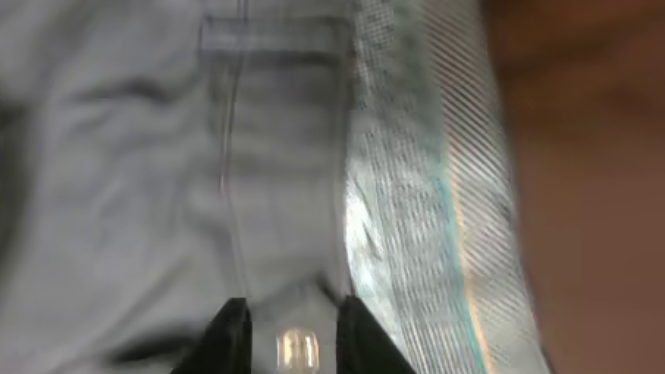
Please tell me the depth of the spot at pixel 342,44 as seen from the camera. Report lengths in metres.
Approx. 0.154 metres
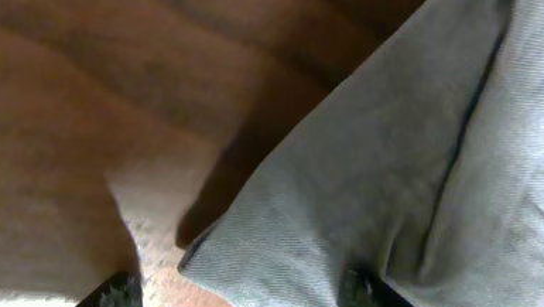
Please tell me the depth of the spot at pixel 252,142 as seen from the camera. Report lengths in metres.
Approx. 0.093 metres
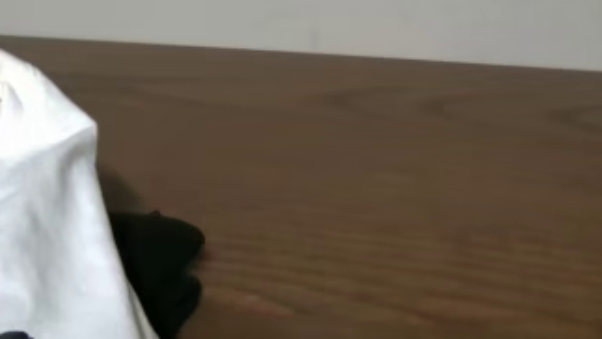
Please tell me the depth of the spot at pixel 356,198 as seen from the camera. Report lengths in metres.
Approx. 0.408 metres
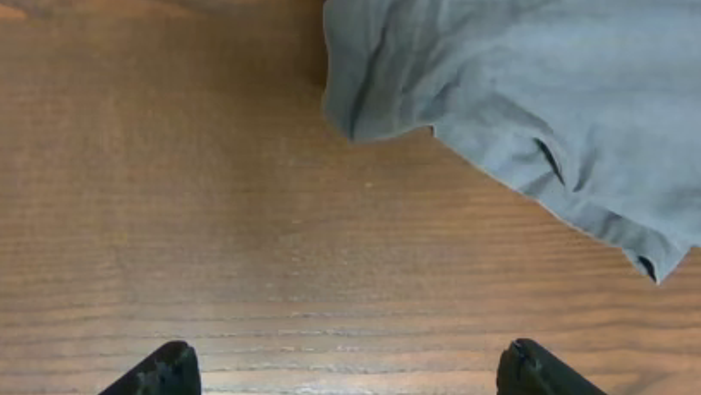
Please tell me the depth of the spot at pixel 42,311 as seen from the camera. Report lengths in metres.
Approx. 0.232 metres
